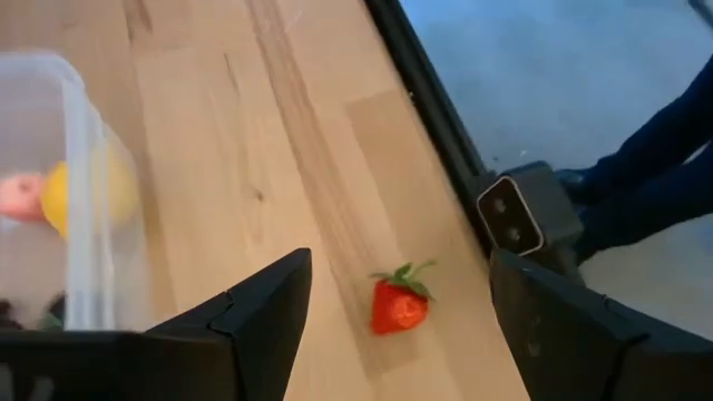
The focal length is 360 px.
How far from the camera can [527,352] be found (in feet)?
0.270

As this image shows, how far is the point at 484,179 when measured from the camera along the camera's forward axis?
0.252m

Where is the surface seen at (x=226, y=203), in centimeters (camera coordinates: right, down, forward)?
(-9.3, -0.1, 25.2)

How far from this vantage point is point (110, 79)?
27.4cm

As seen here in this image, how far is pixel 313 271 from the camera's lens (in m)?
0.238

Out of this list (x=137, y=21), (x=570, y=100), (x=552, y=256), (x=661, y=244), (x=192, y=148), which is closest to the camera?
(x=552, y=256)

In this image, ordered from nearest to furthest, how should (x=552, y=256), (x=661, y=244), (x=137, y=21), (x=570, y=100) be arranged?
(x=552, y=256) < (x=137, y=21) < (x=661, y=244) < (x=570, y=100)

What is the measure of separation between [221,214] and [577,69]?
129.8cm

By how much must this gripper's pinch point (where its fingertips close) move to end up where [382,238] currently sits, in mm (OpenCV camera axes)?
(6, 5, 140)

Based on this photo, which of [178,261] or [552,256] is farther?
[178,261]

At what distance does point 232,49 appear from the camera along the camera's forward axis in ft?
0.935

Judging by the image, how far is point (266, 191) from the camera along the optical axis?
0.840 ft

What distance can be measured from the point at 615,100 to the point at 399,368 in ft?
4.158

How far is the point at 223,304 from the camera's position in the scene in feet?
0.230

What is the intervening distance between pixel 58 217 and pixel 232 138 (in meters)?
0.114

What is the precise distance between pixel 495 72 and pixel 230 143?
1096 millimetres

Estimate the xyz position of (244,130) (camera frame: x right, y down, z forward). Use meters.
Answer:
(-0.085, -0.054, 0.266)

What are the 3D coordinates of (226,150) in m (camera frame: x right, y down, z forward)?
(-0.097, -0.039, 0.263)

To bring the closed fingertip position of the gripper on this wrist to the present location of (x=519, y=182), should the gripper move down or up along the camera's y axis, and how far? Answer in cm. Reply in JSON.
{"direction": "up", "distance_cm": 3.1}

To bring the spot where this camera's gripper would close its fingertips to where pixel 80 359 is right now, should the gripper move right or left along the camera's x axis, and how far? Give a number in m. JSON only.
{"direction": "left", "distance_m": 0.038}

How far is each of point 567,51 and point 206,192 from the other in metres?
1.327

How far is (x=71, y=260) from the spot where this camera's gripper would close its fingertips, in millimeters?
130

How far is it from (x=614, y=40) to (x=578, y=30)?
122 mm

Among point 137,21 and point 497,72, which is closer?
point 137,21

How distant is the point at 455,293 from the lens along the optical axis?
0.237 meters

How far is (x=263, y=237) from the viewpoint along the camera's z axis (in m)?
0.245
